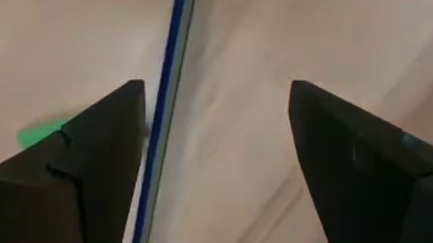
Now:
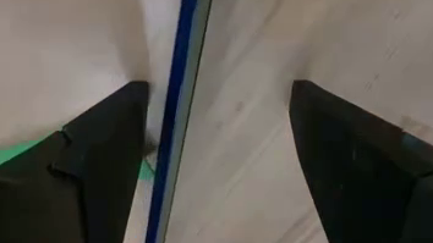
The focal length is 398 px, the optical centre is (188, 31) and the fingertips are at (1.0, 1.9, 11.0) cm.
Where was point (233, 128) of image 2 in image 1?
[213, 108]
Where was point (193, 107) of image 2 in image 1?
[177, 98]
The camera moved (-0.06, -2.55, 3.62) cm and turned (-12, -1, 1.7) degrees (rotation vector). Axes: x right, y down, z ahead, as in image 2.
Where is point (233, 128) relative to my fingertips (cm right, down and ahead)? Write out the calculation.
In image 1: (213, 108)
Lens distortion: small
With the camera's turn undone = (213, 108) rotated by (12, 1, -1.7) degrees = (221, 23)
Parallax in y = 23 - 128 = -105 px
Pixels from centre = 23 - 31 = -8 px
Depth = (focal length × move down - pixels from centre × move ahead) / parallax = (398 × (-2.55) - (-8) × 3.62) / (-105) = (-1014.9 - (-28.96)) / (-105) = -985.94 / (-105) = 9.4 cm
Right of the camera = (x - centre x) × depth / focal length = (233 - 188) × 9.4 / 398 = 1.1 cm
Down from the camera = (y - centre y) × depth / focal length = (128 - 31) × 9.4 / 398 = 2.3 cm
From the fingertips = (right, down, depth) - fingertips = (1.1, 2.3, 9.4) - (1.0, 1.9, 11.0) = (0.1, 0.4, -1.6) cm
Would closing now pinch that exact spot? yes
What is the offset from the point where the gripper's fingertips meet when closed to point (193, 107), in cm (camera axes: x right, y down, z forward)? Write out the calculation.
In image 1: (177, 98)
Lens distortion: small
With the camera's turn undone = (177, 98) rotated by (12, 1, -1.7) degrees = (185, 14)
Parallax in y = 14 - 107 = -93 px
Pixels from centre = 14 - 31 = -17 px
Depth = (focal length × move down - pixels from centre × move ahead) / parallax = (398 × (-2.55) - (-17) × 3.62) / (-93) = (-1014.9 - (-61.54)) / (-93) = -953.36 / (-93) = 10.3 cm
Right of the camera = (x - centre x) × depth / focal length = (193 - 188) × 10.3 / 398 = 0.1 cm
Down from the camera = (y - centre y) × depth / focal length = (107 - 31) × 10.3 / 398 = 2.0 cm
From the fingertips = (right, down, depth) - fingertips = (0.1, 2.0, 10.3) - (1.0, 1.9, 11.0) = (-0.9, 0.1, -0.7) cm
Would closing now pinch that exact spot? yes
